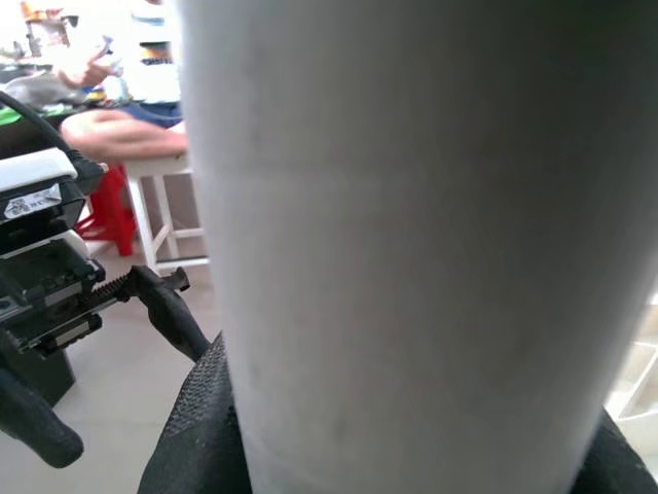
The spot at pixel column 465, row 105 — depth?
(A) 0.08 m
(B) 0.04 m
B
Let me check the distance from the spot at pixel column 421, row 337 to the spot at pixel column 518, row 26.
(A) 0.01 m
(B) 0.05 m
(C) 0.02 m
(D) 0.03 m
D
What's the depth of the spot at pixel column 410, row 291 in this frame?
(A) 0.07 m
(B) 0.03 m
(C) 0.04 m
C
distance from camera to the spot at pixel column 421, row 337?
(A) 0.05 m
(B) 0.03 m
A
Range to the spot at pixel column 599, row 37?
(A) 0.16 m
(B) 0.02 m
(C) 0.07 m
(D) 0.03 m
D
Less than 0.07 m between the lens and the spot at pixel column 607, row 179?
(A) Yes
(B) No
A
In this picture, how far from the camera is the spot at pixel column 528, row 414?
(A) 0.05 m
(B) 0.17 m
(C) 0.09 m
A
